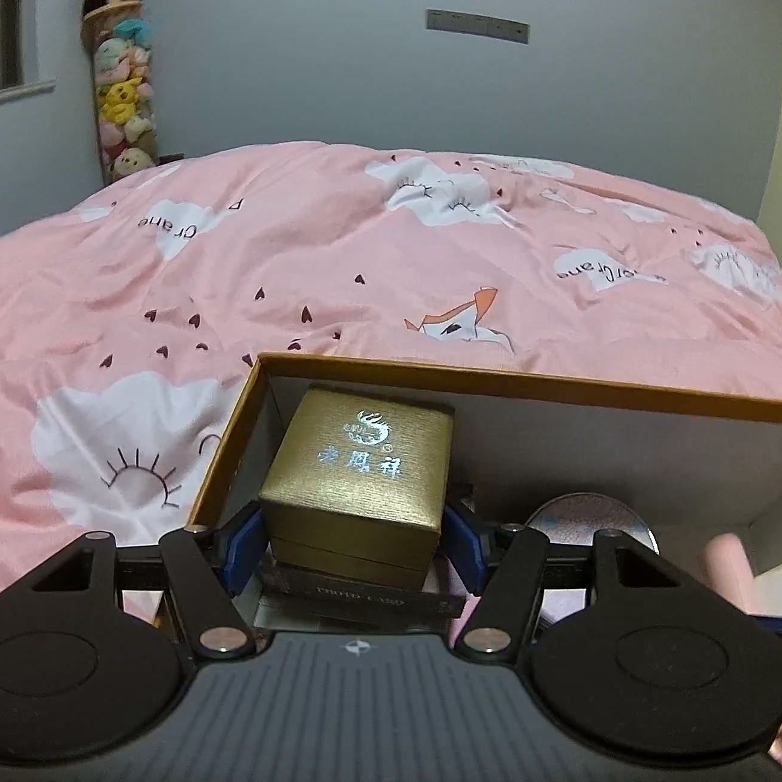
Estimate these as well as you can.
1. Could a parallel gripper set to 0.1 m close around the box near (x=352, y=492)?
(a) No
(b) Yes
b
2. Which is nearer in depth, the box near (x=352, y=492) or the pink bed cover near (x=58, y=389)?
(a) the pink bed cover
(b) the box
b
